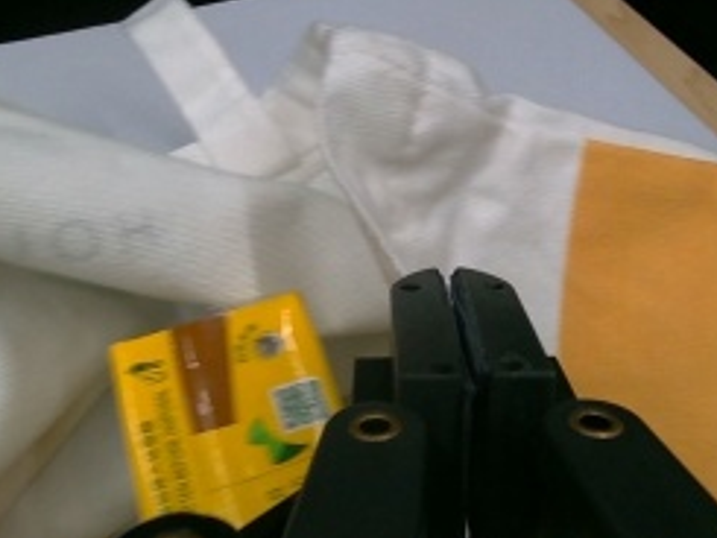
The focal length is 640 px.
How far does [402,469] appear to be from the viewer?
2.49 inches

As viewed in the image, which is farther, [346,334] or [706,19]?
[706,19]

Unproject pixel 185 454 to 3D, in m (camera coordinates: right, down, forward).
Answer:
(-0.031, 0.034, 0.117)

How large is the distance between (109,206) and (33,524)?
0.346 ft

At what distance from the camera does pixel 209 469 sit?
10.7cm

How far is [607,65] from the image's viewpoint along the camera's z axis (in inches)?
14.54

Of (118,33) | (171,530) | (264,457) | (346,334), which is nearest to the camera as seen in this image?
(171,530)

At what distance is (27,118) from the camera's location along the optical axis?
13.7 cm

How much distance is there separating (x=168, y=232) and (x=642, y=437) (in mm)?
107

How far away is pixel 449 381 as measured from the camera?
0.08 meters

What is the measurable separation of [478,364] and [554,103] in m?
0.30

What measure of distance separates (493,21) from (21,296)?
0.33 m

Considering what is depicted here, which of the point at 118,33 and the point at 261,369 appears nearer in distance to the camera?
the point at 261,369

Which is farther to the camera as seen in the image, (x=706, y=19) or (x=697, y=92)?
(x=706, y=19)

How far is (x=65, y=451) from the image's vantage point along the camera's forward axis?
190 mm

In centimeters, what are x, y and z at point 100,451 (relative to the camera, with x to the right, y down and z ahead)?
(-7.7, 5.5, 19.4)

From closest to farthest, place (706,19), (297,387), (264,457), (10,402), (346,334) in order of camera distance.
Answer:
(264,457), (297,387), (10,402), (346,334), (706,19)

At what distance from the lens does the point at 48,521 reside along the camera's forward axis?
0.18 meters

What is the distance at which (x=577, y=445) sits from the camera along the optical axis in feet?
0.22

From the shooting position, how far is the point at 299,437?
0.10m

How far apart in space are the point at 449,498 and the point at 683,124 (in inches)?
13.15

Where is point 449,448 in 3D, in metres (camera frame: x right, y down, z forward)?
(0.011, 0.022, 0.078)

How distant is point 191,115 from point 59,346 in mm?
89
